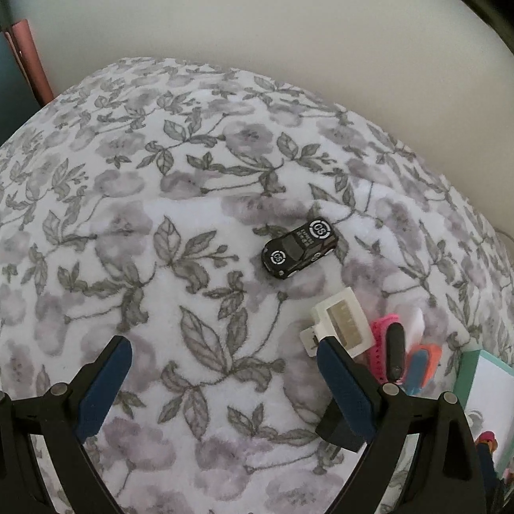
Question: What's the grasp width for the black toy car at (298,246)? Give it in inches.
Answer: 1.3in

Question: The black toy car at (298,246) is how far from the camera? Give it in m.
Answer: 0.187m

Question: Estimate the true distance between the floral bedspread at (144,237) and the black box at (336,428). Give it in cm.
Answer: 22.8cm

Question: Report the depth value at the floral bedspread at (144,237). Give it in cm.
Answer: 21.7cm

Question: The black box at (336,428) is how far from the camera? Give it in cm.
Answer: 13.5cm

